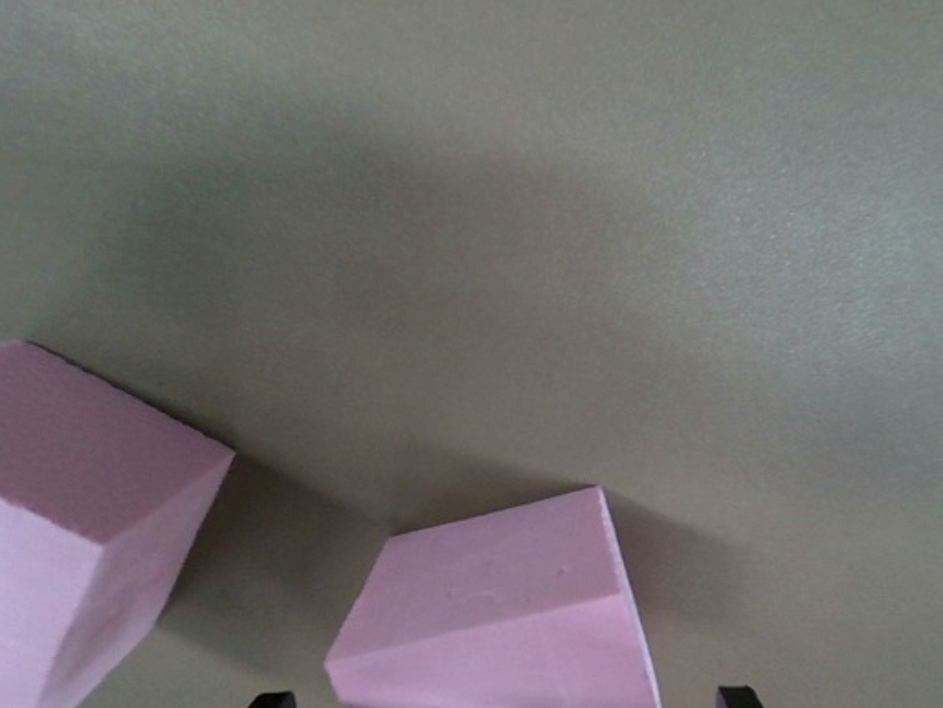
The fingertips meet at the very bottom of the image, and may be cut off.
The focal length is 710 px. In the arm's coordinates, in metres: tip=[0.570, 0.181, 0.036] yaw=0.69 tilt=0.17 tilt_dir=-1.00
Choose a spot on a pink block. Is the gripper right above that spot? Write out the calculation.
Pink block: pixel (490, 668)
Where the gripper would land: (507, 701)
Error right in the image ~ -0.001 m
Error up in the image ~ 0.020 m
Image right, in the arm's axes = (cos(yaw), sin(yaw)) = (cos(0.69), sin(0.69)) = (0.771, 0.637)
Image up, in the arm's axes = (-sin(yaw), cos(yaw)) = (-0.637, 0.771)
Move = error right * image right + error up * image up = -0.001 * (0.771, 0.637) + 0.020 * (-0.637, 0.771) = (-0.014, 0.015) m
Target = tip + move = (0.570, 0.181) + (-0.014, 0.015) = (0.556, 0.196) m
Distance to move = sqrt((-0.014)**2 + 0.015**2) = 0.021 m
Lined up (within 0.02 m)? 0.021 >= 0.02, so no
